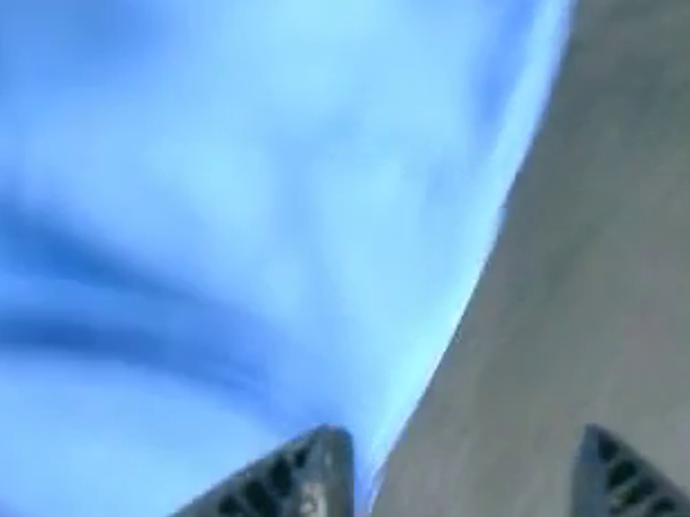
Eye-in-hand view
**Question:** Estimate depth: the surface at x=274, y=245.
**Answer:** 9.4 in

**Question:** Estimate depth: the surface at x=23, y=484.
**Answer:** 9.4 in

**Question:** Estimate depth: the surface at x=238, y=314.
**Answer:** 9.4 in

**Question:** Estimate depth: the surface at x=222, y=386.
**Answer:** 9.5 in

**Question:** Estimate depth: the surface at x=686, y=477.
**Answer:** 10.0 in

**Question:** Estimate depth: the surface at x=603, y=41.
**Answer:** 9.6 in

